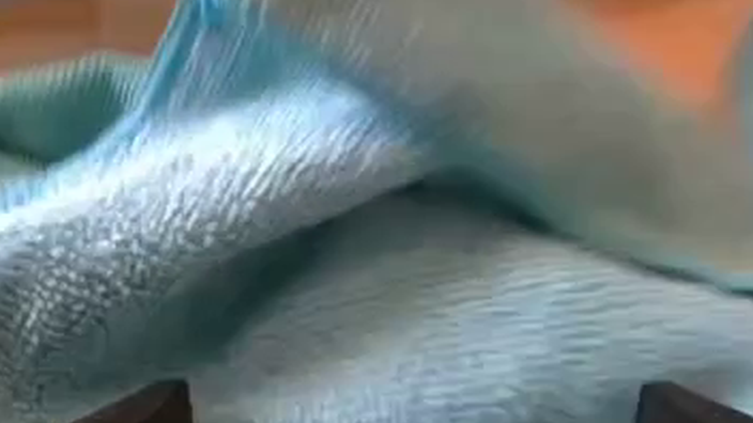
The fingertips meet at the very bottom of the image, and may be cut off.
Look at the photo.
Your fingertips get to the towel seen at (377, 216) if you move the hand one centimetre left, two centimetres up and four centimetres forward.
